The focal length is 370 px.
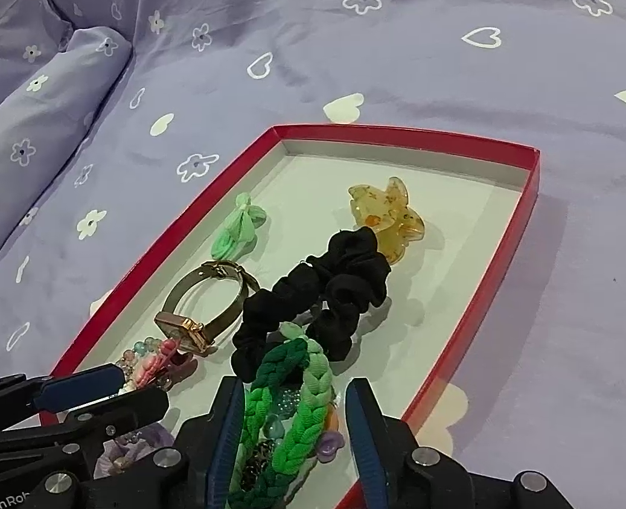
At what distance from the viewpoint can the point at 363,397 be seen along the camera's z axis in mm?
102

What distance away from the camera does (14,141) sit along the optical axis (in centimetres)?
44.0

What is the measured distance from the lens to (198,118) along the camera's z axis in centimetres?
38.8

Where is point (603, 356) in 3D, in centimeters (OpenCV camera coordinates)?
(12.3, 3.8, 11.6)

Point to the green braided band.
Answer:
(283,421)

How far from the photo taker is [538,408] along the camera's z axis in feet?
0.381

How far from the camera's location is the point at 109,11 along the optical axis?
20.43 inches

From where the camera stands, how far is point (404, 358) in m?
0.153

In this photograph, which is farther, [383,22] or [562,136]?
[383,22]

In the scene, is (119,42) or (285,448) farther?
(119,42)

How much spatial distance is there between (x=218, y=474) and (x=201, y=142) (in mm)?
339

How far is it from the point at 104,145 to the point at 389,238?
1.580 feet

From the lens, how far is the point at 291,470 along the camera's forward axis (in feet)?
0.390

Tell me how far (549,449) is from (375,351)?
88 mm

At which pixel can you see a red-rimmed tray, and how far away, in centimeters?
(431, 254), 18.4 centimeters

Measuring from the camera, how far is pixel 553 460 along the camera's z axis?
101mm

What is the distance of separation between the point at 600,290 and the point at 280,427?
0.156m

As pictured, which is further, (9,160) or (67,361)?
(9,160)

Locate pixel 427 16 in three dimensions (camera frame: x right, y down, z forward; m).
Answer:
(0.114, -0.237, 0.300)
